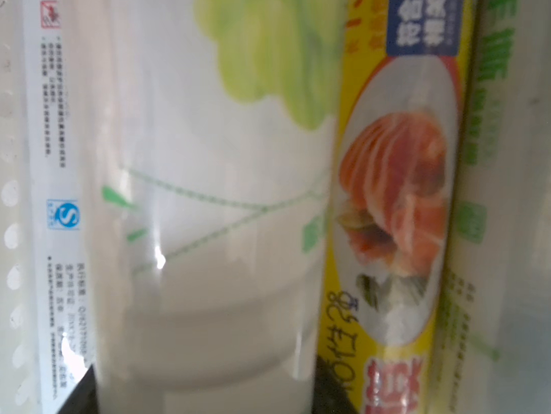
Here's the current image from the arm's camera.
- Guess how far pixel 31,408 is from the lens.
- 129 mm
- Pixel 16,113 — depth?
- 97 mm
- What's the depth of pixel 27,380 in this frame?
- 126 mm
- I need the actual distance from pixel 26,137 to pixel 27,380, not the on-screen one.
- 96 mm
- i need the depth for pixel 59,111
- 100 mm
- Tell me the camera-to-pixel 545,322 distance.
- 97 mm
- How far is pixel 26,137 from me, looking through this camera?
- 99 mm
